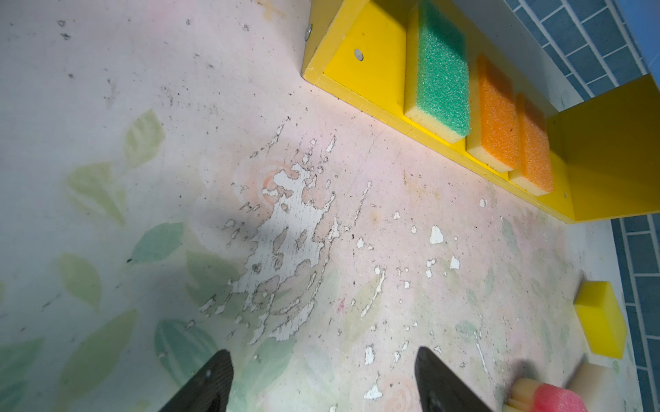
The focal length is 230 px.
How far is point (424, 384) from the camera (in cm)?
8.3
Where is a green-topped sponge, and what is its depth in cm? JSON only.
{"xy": [436, 105], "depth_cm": 20.7}
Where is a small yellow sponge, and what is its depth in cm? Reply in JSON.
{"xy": [590, 301], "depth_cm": 35.8}
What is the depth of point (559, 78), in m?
0.492
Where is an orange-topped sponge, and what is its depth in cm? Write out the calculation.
Location: (493, 139)
Edges: (492, 167), (494, 64)
Size in pixels = sqrt((494 - 492)**2 + (167 - 64)**2) = 103 px
True size ~ 11.7 cm
Depth = focal length * true size / size in pixels = 230 * 11.7 / 103 = 26.1 cm
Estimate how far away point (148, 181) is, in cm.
12.4
